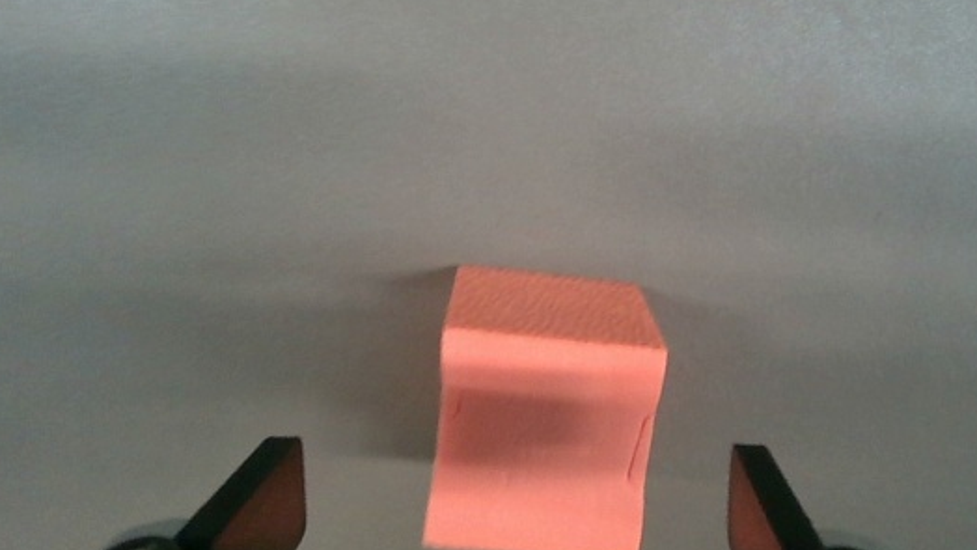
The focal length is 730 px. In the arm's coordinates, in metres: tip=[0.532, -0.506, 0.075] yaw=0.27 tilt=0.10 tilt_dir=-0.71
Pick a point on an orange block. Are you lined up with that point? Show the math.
Orange block: pixel (550, 360)
Where the gripper would land: (518, 449)
Gap right in the picture: about 0.009 m
Gap up in the picture: about 0.024 m
Picture right, in the arm's axes = (cos(yaw), sin(yaw)) = (cos(0.27), sin(0.27)) = (0.964, 0.267)
Picture up, in the arm's axes = (-sin(yaw), cos(yaw)) = (-0.267, 0.964)
Move = gap right * picture right + gap up * picture up = 0.009 * (0.964, 0.267) + 0.024 * (-0.267, 0.964) = (0.002, 0.026) m
New position = tip + move = (0.532, -0.506) + (0.002, 0.026) = (0.534, -0.480) m
Distance to move = sqrt(0.002^2 + 0.026^2) = 0.026 m
Lined up (within 0.02 m)? 0.026 >= 0.02, so no
